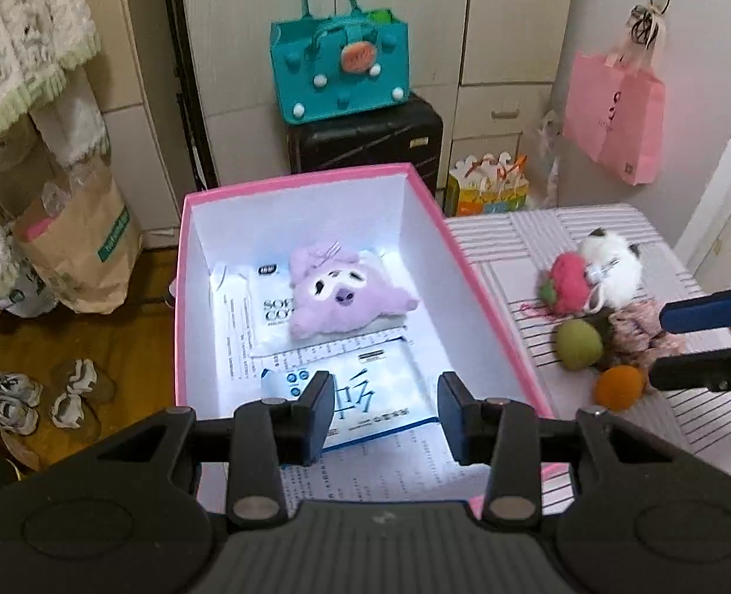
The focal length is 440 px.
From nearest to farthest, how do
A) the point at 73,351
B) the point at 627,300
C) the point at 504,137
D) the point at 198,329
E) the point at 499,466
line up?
the point at 499,466, the point at 198,329, the point at 627,300, the point at 73,351, the point at 504,137

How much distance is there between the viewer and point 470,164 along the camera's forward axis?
134.1 centimetres

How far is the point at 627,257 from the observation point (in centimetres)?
37.9

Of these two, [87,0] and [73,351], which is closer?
[87,0]

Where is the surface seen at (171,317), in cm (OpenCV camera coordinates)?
(-58.6, 6.6, 123.2)

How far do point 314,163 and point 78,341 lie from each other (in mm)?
932

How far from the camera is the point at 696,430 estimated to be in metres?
0.320

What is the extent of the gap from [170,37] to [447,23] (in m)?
0.809

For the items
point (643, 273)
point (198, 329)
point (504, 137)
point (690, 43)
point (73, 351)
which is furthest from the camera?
point (504, 137)

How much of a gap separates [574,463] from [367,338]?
0.970 feet

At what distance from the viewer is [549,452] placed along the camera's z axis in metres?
0.095

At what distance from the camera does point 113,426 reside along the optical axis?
3.296ft

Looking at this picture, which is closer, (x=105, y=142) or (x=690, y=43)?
(x=690, y=43)

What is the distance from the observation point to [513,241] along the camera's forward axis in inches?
19.25

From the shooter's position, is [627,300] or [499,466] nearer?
[499,466]

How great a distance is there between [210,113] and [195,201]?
777mm

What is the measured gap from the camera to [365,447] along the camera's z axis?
327 mm

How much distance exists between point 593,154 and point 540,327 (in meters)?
0.833

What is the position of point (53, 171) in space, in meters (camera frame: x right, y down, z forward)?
(-0.872, -0.335, 0.951)

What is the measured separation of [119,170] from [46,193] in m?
0.290

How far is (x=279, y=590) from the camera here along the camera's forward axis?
1.70 inches

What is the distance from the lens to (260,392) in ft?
1.159

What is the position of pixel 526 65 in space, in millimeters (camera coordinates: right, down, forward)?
(479, -690, 1116)
